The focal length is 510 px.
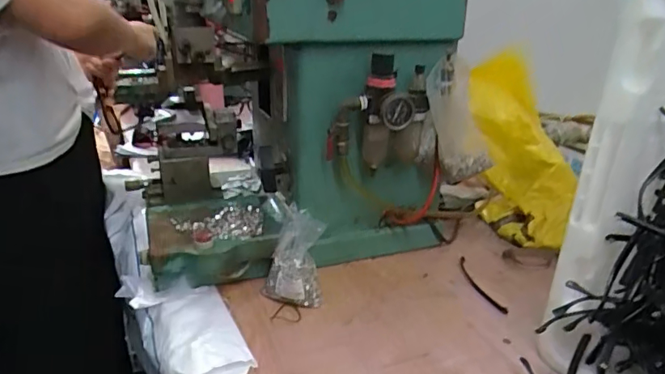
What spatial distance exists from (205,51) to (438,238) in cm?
43.3

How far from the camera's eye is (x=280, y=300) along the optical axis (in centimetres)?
63.9

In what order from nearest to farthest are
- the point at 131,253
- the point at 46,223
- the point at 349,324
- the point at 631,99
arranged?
the point at 631,99, the point at 349,324, the point at 131,253, the point at 46,223

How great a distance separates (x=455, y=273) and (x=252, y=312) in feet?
0.957

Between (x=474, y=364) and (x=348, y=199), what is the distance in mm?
279

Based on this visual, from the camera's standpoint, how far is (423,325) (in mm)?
602

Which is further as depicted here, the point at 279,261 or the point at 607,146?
the point at 279,261

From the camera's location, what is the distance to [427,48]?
2.185 feet

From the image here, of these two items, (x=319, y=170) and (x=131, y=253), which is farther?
(x=131, y=253)

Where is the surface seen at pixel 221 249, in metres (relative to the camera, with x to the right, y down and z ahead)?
(-0.136, 0.076, 0.625)

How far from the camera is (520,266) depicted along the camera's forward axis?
29.22 inches

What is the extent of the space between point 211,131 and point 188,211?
0.430ft

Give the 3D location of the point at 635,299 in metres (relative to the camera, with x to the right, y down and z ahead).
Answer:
(0.278, 0.103, 0.470)

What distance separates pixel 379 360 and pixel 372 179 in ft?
0.823

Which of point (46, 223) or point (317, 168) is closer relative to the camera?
point (317, 168)

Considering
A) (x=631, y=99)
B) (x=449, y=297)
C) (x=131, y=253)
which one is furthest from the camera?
(x=131, y=253)

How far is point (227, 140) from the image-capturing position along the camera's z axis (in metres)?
0.790

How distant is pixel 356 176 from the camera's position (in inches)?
27.03

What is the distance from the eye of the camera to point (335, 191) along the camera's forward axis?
705 millimetres

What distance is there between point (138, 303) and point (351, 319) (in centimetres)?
26.4

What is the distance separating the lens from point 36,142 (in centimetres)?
85.1

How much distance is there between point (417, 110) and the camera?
2.157 feet

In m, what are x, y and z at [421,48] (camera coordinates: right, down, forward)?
(0.114, -0.179, 0.661)
